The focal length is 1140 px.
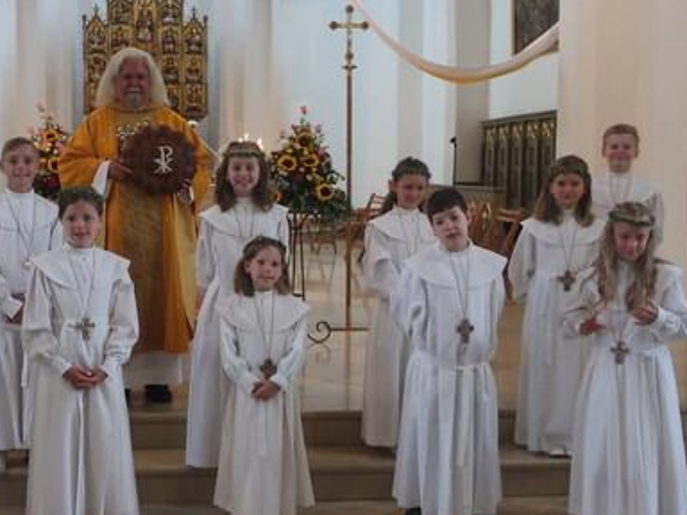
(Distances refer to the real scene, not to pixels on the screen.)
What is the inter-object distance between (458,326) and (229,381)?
3.81 feet

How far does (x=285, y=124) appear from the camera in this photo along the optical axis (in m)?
22.3

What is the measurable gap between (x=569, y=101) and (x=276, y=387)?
24.8ft

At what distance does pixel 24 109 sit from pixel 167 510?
17.1 m

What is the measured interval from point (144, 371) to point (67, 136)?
3073mm

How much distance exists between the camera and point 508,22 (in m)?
17.9

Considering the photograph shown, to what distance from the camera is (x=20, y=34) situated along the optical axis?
70.6ft

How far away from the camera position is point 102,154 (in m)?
6.44

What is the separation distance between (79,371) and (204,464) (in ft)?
3.51

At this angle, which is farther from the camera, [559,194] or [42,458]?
[559,194]

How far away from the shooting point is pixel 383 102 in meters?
21.0

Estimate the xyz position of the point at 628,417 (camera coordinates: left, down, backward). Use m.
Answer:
(-1.26, 0.72, -5.26)

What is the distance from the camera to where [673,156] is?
11736mm

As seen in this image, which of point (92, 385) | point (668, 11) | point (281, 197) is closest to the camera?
point (92, 385)

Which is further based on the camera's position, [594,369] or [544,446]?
[544,446]

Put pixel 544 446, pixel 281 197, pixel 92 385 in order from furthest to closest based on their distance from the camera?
1. pixel 281 197
2. pixel 544 446
3. pixel 92 385

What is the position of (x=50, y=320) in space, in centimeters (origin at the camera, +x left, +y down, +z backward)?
(130, 28, -499)

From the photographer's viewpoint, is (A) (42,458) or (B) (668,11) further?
(B) (668,11)

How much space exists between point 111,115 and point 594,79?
6.51 m

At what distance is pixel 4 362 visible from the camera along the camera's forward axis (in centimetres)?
562

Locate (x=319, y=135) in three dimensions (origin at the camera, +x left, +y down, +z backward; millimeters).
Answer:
(190, -931, -8811)

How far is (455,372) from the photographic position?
5.26 meters

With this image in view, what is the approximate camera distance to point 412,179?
6.19 m
